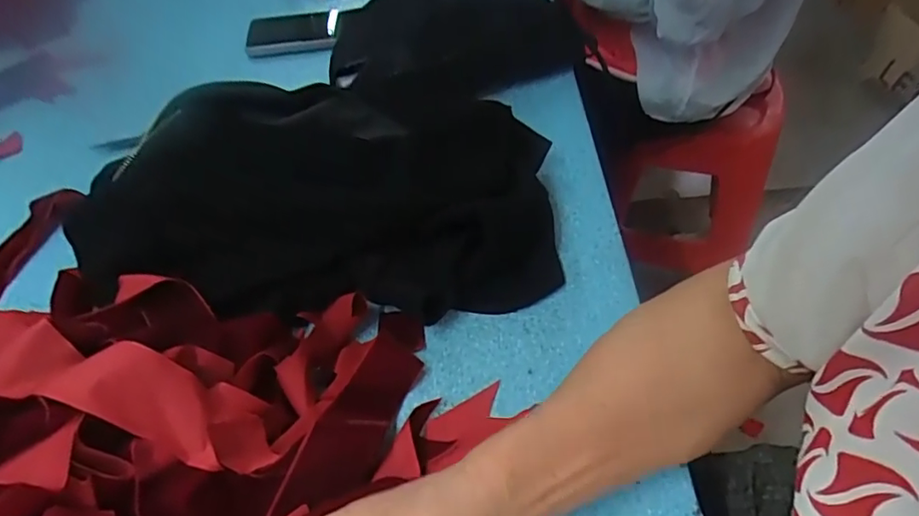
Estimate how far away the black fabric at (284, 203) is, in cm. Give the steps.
Edge pixels: (63, 225), (555, 241)
Physical size ≈ 36.9 cm
Apparent size = √((555 − 63)² + (241 − 225)²) = 492 px
Focal length ≈ 560 px
Distance from the camera = focal length × physical size ÷ apparent size = 560 × 36.9 ÷ 492 = 42.0 cm
